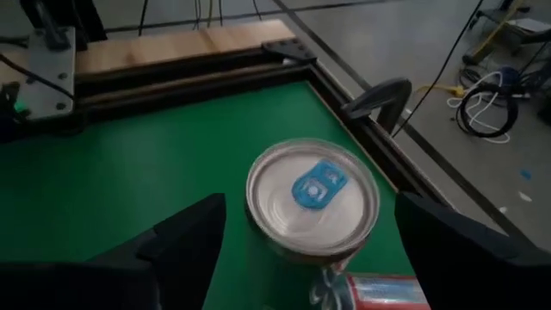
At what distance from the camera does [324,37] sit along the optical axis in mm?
2359

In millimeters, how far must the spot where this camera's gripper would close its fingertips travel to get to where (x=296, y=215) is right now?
6

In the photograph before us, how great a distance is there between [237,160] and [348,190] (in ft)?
0.63

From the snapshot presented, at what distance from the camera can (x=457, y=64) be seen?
2.20 m

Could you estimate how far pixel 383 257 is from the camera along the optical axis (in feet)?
0.78

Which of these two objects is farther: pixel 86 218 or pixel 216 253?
pixel 86 218

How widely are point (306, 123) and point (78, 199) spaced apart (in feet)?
0.80

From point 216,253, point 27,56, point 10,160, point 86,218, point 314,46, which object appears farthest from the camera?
point 314,46

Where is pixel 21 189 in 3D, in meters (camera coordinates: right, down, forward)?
(-0.233, 0.030, 0.252)

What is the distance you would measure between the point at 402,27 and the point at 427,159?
1.66 meters

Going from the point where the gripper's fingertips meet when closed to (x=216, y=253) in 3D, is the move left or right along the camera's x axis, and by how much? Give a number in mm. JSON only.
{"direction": "left", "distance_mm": 32}

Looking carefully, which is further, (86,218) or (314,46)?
(314,46)

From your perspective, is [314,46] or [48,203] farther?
[314,46]

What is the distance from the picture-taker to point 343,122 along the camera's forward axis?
34.1cm

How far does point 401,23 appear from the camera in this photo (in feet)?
8.71

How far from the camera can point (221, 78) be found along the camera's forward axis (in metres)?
0.36

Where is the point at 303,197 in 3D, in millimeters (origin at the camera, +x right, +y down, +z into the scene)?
(10, 16, 110)

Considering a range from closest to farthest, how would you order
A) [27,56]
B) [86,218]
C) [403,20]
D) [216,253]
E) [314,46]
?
[216,253], [86,218], [27,56], [314,46], [403,20]

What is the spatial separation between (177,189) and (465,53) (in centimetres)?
277.3

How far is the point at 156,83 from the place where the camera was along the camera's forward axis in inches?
14.21

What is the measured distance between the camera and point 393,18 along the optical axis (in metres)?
2.72

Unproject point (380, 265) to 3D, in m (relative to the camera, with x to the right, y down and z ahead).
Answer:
(0.084, 0.090, 0.233)

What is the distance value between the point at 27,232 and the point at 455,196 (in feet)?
5.05

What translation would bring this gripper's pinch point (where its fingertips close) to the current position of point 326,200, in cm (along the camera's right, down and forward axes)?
(0.8, -0.2, 0.1)

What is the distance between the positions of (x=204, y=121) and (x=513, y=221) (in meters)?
1.53

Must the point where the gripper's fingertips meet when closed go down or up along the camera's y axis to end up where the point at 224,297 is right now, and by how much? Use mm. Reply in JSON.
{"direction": "down", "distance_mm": 85}

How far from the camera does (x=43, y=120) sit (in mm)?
288
